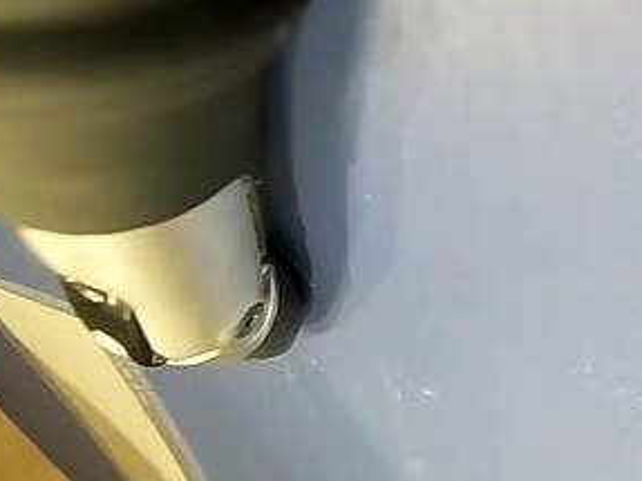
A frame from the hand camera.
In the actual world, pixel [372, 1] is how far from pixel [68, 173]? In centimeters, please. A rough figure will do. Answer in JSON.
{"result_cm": 5}

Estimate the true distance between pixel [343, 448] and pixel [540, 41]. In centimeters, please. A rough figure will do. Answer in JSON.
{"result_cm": 12}

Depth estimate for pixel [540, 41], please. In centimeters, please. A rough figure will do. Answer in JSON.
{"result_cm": 7}

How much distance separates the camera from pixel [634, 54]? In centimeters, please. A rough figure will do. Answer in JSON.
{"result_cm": 7}

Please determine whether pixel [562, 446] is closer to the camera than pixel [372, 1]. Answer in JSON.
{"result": false}

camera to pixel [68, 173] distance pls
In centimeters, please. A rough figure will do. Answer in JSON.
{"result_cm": 10}

